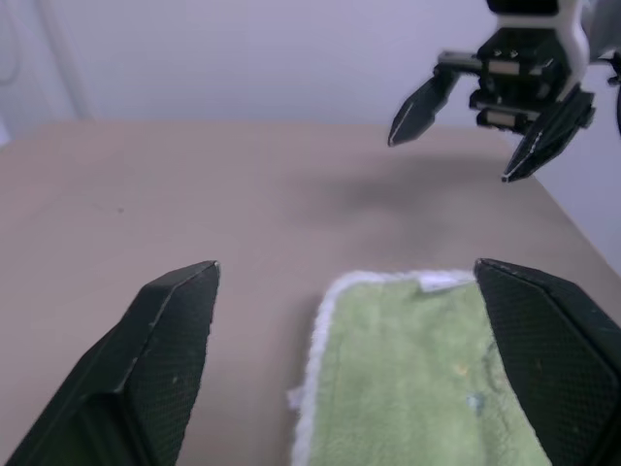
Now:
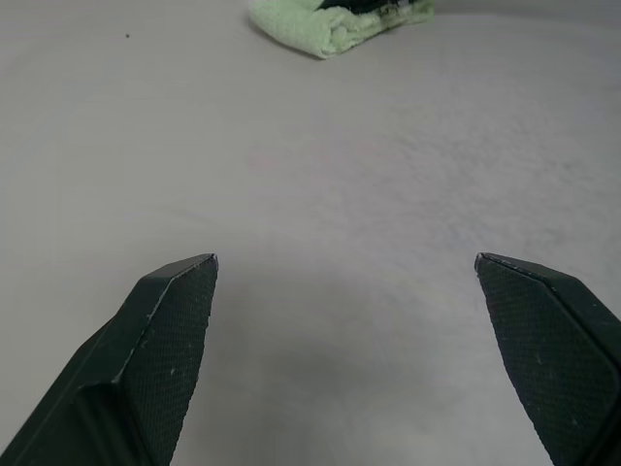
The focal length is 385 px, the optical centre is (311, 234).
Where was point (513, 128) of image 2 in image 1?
hidden
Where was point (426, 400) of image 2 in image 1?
out of view
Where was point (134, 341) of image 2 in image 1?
on the gripper
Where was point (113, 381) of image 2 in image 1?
on the gripper
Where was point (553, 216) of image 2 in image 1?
hidden
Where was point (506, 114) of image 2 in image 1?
hidden
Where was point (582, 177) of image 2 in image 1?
hidden
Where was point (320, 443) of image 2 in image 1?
out of view
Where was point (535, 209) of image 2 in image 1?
hidden
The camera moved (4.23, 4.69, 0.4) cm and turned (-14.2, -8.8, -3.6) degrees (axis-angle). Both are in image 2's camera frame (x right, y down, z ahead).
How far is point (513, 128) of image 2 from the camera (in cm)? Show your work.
Same point in image 1: hidden, so can't triangulate
Estimated depth ≈ 23.6 cm
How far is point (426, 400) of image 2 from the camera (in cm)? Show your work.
Same point in image 1: out of view, so can't triangulate
Estimated depth ≈ 13.0 cm
